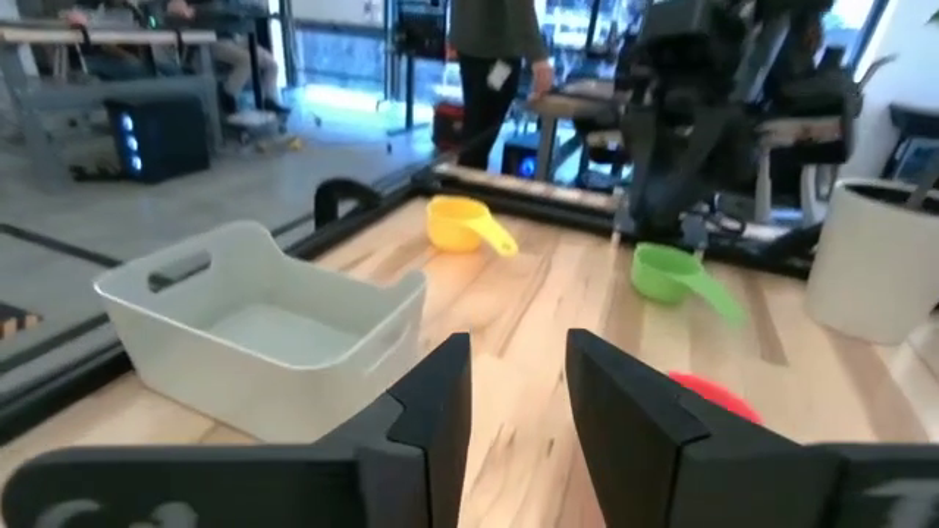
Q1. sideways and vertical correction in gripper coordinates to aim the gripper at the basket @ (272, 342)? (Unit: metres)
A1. 0.180 m left, 0.138 m down

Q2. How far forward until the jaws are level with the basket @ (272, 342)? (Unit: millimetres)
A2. 254 mm

